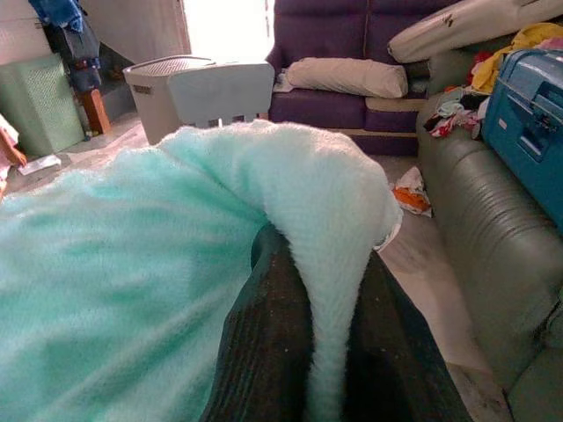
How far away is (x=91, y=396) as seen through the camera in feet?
0.270

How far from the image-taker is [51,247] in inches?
4.40

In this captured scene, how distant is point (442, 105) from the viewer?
1.285 m

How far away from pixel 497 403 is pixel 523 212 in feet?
1.585

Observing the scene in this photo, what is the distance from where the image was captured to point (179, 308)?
3.83 inches

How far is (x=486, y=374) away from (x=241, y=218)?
42.89 inches

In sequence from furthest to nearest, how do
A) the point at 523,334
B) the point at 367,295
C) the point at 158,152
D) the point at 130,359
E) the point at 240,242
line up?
the point at 523,334, the point at 158,152, the point at 240,242, the point at 130,359, the point at 367,295

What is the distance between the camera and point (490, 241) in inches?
33.52

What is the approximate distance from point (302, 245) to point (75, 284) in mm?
72

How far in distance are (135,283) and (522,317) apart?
0.817 metres

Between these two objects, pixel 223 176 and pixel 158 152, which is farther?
pixel 158 152

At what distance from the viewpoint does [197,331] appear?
3.64 inches

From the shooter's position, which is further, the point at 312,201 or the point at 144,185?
the point at 144,185

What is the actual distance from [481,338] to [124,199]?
1.029m

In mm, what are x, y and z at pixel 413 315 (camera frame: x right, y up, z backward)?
(21, -18, -60)

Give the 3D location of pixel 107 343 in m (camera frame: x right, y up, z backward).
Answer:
(-0.044, -0.034, -0.089)

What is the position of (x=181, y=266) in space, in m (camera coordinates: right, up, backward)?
(-0.030, -0.018, -0.106)

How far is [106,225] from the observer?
4.55 inches

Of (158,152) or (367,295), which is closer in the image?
(367,295)

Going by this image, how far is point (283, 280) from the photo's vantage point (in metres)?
0.062

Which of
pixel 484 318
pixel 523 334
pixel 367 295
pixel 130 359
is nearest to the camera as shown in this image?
pixel 367 295

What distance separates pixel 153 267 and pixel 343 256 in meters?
0.065

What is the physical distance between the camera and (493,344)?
857mm
